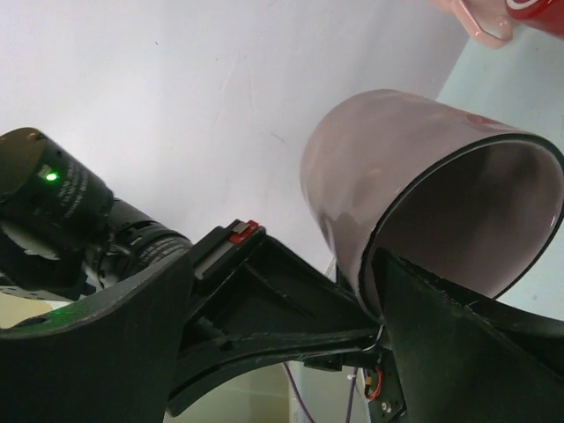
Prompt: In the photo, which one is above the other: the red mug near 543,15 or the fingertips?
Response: In the photo, the red mug near 543,15 is above the fingertips.

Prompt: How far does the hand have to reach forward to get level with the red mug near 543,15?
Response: Approx. 20.5 centimeters.

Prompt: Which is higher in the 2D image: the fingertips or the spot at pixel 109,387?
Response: In the 2D image, the fingertips appear higher than the spot at pixel 109,387.

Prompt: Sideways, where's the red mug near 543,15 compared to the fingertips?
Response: Something like 20.1 centimeters to the right.

